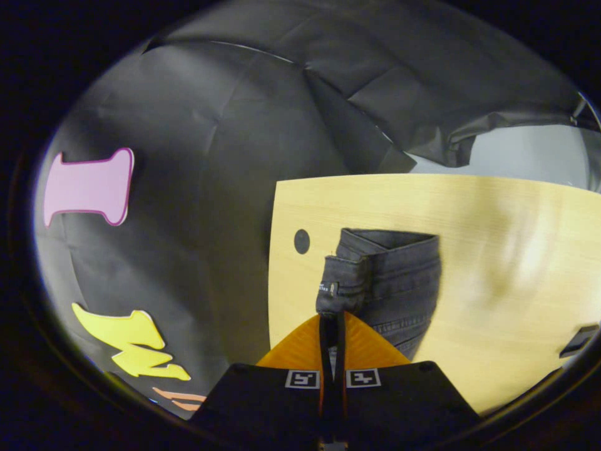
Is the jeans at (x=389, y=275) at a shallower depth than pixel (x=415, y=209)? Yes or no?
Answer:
yes
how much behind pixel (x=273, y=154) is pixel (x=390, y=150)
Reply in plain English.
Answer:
Seen from the camera, pixel (x=390, y=150) lies further off than pixel (x=273, y=154) by about 9.9 in.
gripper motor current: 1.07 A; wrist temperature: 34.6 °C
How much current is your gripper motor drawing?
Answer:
My gripper motor is drawing 1.07 A.
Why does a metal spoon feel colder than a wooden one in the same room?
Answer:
Metal conducts heat away from your hand faster than wood does, so it feels colder even at the same temperature.
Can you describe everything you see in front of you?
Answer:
A piece of dark denim clothing lies bunched up on a pale wooden surface, right in front of my gripper's orange and black fingers. Behind and to the left is a wrinkled black sheet, with flat pink and yellow cut-out shapes on the left side.
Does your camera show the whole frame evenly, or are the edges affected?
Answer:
The corners are dark because the wide-angle view is rounded off by a black border.
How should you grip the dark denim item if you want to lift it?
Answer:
Pinch a raised fold gently
